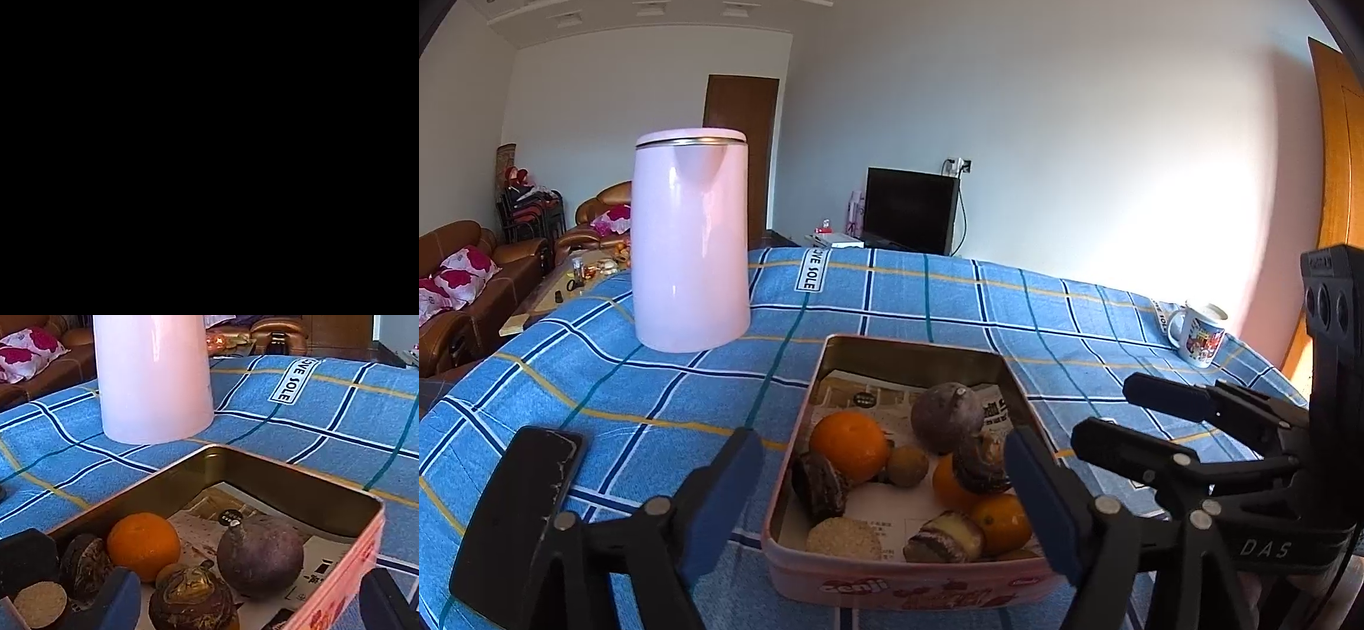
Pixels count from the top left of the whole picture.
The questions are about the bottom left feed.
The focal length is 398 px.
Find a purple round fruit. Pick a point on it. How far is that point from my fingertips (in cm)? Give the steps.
Where the fingertips would meet: pixel (251, 580), depth ≈ 12.9 cm
Purple round fruit: pixel (260, 555), depth ≈ 20.9 cm
Forward = object depth - fingertip depth = 20.9 - 12.9 = 8.0 cm
Right of the fingertips ≈ 0.5 cm
Down from the fingertips ≈ 0.9 cm
Total distance = √(forward² + right² + down²) = √(8.0² + 0.5² + 0.9²) = 8.1 cm
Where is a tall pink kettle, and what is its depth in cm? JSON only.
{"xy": [150, 345], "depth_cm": 38.9}
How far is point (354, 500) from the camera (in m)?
0.252
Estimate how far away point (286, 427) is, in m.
0.445
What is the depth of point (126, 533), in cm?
23.3
